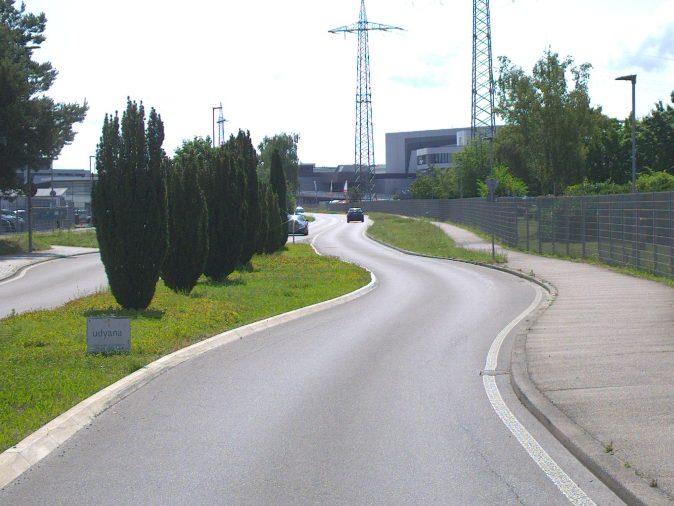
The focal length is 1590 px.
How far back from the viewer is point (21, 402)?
514 inches

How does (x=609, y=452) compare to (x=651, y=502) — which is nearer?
(x=651, y=502)

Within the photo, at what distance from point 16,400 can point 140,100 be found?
12212 mm

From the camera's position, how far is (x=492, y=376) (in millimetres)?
15888

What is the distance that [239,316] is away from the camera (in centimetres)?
2376

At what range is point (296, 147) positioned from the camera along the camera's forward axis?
219ft

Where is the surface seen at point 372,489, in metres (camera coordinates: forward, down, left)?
(9.13, 1.34, -0.20)

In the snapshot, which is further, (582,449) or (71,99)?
(71,99)

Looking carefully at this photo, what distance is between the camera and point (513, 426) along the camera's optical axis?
12018 mm

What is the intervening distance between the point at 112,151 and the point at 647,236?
64.1ft

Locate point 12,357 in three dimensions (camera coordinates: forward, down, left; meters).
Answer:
(17.02, 1.11, 3.47)

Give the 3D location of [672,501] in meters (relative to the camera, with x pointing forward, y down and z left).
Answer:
(8.21, 1.27, -1.73)

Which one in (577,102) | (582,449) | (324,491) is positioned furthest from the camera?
(577,102)

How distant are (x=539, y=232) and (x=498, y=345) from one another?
41.0m

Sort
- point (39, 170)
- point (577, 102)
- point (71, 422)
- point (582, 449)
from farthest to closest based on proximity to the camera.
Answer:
1. point (577, 102)
2. point (39, 170)
3. point (71, 422)
4. point (582, 449)

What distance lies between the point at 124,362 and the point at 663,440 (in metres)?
7.88

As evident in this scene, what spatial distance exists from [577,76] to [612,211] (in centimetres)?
2688

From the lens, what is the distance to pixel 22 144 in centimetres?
6138

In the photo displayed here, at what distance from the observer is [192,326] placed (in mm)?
20889

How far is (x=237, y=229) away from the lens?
38.5 meters

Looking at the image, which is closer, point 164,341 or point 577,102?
point 164,341

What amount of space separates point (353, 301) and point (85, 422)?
18.1 m

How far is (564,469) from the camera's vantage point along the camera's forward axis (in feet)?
32.7
